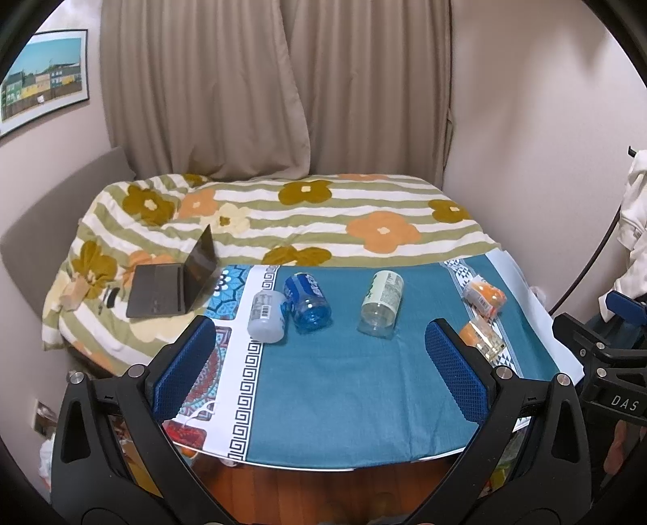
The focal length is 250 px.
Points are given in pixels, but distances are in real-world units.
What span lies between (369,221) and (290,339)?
28.52 inches

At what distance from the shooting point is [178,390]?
0.068 metres

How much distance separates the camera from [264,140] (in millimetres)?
1309

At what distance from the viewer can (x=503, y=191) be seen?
928 mm

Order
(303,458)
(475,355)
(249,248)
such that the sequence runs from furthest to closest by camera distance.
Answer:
(249,248) → (303,458) → (475,355)

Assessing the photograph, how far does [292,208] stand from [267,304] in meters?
0.768

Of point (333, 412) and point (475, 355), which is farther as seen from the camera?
point (333, 412)

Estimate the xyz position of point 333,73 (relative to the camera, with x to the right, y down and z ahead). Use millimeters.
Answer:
(68, -969, 1145)

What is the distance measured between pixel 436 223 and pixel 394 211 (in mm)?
196

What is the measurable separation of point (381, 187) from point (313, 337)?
1.020 metres

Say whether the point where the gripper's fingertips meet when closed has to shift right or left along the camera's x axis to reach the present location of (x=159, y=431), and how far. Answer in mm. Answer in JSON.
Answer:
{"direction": "left", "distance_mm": 43}

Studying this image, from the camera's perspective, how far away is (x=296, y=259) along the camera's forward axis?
85.9 cm

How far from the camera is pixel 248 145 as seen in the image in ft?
4.396

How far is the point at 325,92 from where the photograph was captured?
123.3 cm

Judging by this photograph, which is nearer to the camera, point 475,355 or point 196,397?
point 475,355

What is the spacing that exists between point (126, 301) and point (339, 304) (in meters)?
0.743

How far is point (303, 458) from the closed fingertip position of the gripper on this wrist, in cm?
26.6

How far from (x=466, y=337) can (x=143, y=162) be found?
72.31 inches

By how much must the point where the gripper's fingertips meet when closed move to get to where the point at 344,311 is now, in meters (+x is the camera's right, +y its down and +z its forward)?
(0.043, 0.084, 0.318)

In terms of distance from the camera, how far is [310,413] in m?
0.296

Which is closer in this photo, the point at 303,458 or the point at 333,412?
the point at 303,458

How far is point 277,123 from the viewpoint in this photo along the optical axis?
126.1 centimetres

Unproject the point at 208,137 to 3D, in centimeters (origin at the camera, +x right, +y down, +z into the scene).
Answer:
(-70.0, -67.8, 132.5)

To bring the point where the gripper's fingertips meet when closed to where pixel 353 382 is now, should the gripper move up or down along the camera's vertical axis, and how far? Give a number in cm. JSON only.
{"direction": "down", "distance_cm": 17.0}

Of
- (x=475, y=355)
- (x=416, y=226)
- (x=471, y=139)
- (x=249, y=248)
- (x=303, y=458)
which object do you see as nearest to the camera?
(x=475, y=355)

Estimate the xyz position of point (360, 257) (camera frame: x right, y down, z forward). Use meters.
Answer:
(0.135, 0.035, 0.858)

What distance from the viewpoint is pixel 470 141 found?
111.9 cm
